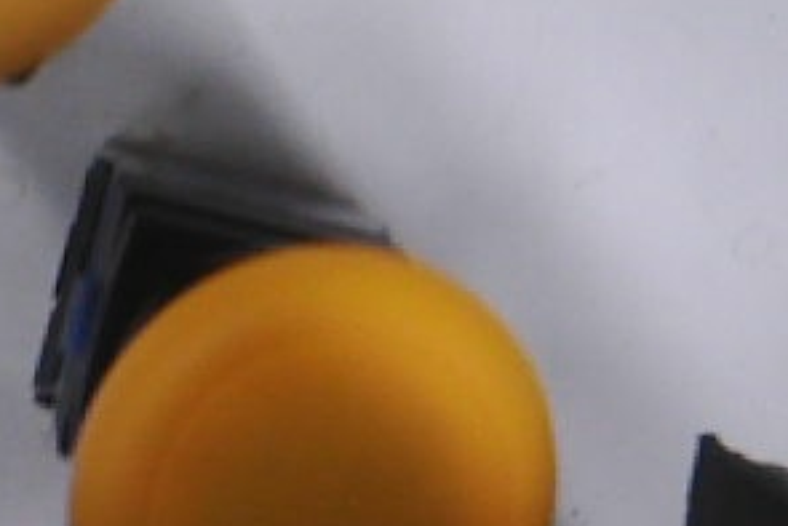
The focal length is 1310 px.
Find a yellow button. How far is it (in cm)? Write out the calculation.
Location: (313, 500)
Opposite edges: (73, 492), (554, 492)
Size in the image = 554 - 73 = 481 px
True size ≈ 3.8 cm
Distance = focal length · true size / size in the image = 1310 · 3.8 / 481 = 10.3 cm
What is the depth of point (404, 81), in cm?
17.3
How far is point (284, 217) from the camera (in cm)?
15.5
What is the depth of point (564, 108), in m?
0.179
